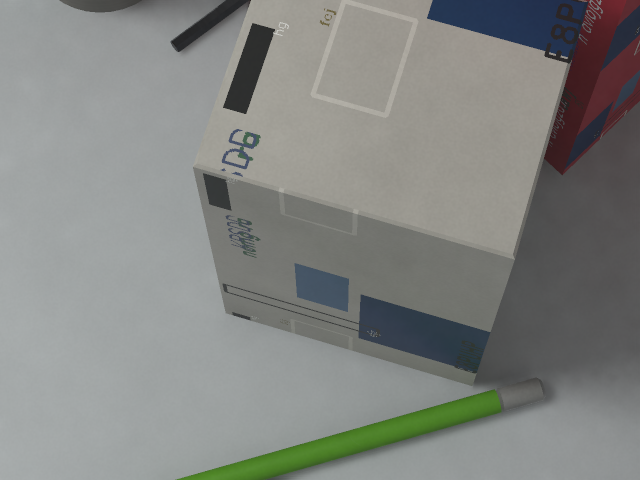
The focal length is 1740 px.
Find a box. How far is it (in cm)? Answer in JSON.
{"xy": [382, 168], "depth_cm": 40.8}
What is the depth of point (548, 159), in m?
0.545
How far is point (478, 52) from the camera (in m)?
0.416
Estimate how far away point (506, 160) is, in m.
0.408
